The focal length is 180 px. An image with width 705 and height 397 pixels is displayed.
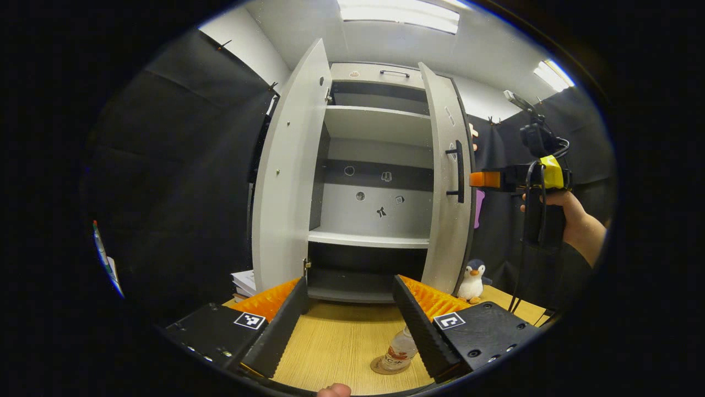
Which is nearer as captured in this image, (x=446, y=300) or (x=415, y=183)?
(x=446, y=300)

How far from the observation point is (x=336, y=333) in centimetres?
37.6

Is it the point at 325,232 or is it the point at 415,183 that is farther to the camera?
the point at 415,183

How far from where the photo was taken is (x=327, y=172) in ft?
2.356

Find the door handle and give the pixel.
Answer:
[460,170]

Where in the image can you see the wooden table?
(341,342)

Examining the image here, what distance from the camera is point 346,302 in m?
0.582

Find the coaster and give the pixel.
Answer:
(388, 367)

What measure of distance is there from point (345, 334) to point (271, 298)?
464 millimetres

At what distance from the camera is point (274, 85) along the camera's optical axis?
1021 mm

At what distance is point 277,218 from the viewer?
252 mm

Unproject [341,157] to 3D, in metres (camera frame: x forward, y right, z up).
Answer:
(0.717, -0.041, 0.207)

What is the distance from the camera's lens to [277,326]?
0.067 meters

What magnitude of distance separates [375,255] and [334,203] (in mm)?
297

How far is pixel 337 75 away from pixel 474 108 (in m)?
1.084

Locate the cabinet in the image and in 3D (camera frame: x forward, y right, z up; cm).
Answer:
[374, 181], at (71.6, 9.6, 9.0)

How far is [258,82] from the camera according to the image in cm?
82.3

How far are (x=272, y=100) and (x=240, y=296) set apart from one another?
147.8cm

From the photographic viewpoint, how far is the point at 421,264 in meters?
0.693

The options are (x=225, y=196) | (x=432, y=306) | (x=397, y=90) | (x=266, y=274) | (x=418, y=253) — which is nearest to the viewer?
(x=432, y=306)

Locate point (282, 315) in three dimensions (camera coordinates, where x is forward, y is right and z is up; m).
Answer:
(0.079, -0.042, -0.078)
